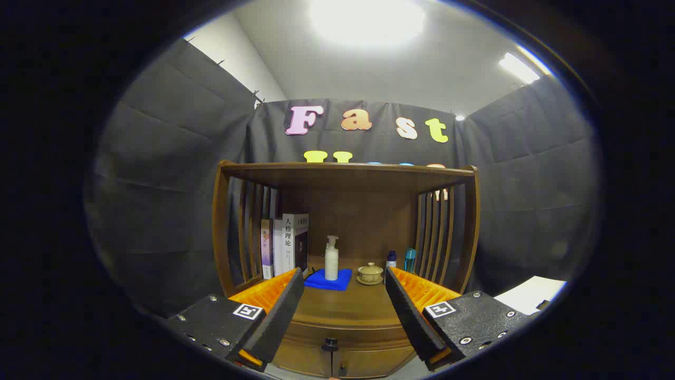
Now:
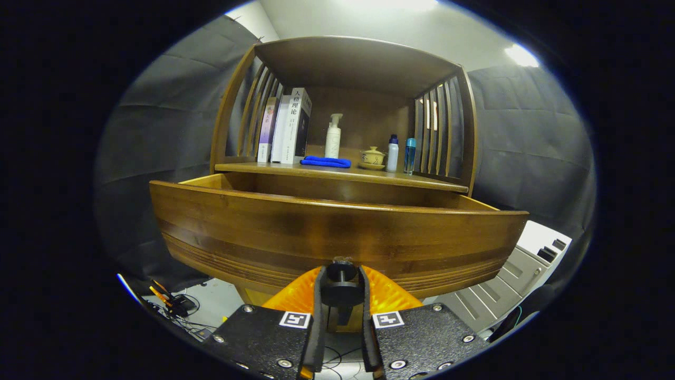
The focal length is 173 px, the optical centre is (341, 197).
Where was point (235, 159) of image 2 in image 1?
[243, 285]
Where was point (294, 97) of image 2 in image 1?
[286, 226]
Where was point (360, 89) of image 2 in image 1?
[359, 191]
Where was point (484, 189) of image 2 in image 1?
[492, 253]
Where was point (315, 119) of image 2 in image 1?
[316, 225]
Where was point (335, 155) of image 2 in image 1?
[335, 274]
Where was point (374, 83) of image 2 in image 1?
[371, 188]
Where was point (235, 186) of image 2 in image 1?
hidden
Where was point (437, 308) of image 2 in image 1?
on the gripper
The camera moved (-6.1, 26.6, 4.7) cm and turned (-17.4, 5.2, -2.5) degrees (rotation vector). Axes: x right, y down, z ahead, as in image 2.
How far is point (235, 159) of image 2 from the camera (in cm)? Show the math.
In image 1: (243, 285)
Lens distortion: too large to triangulate
Estimated depth ≈ 35.0 cm
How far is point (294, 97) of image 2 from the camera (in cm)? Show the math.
In image 1: (286, 226)
Lens distortion: too large to triangulate
Estimated depth ≈ 40.0 cm
